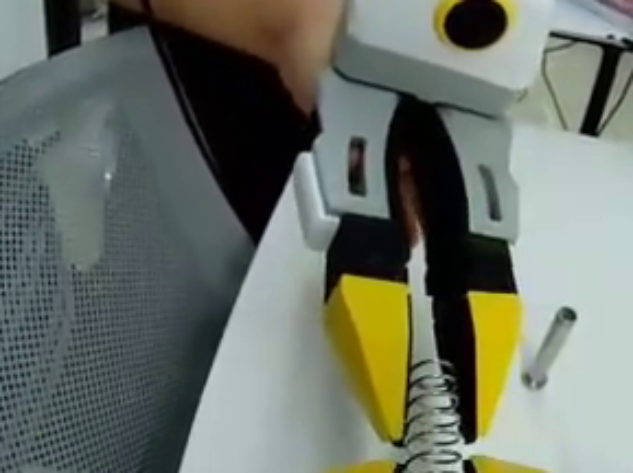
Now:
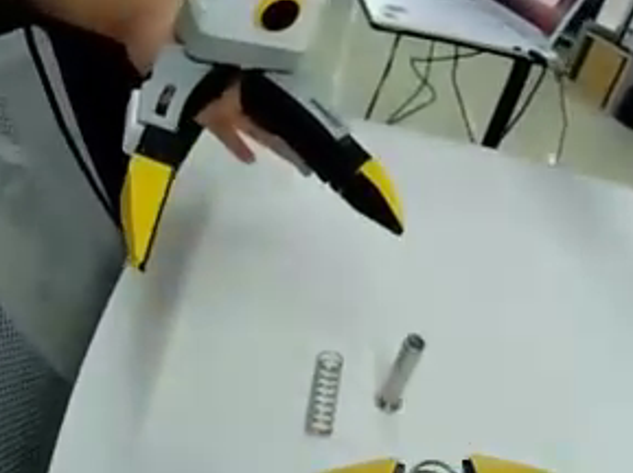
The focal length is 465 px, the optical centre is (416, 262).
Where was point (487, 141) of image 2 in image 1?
[586, 131]
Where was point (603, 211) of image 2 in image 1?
out of view
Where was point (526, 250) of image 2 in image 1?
out of view
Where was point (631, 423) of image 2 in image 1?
out of view
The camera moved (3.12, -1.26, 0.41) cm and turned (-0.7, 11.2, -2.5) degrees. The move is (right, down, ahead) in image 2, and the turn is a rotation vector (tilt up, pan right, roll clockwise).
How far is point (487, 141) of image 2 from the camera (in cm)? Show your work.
Match in image 1: (586, 131)
Lens distortion: too large to triangulate
Depth by eye ≈ 89.5 cm
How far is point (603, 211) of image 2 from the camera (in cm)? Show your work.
Match in image 1: out of view, so can't triangulate
Depth by eye ≈ 60.3 cm
